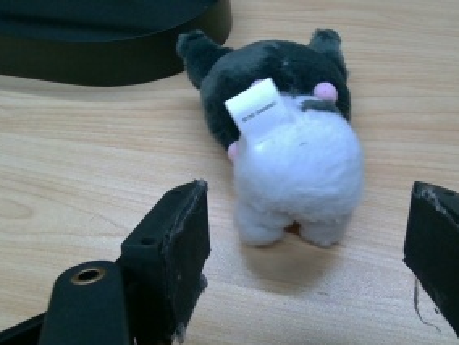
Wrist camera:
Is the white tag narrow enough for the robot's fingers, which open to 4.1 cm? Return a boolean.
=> true
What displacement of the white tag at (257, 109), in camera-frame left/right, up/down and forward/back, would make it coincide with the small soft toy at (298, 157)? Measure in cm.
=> 1.3 cm to the right; 1.6 cm down; 0.1 cm back
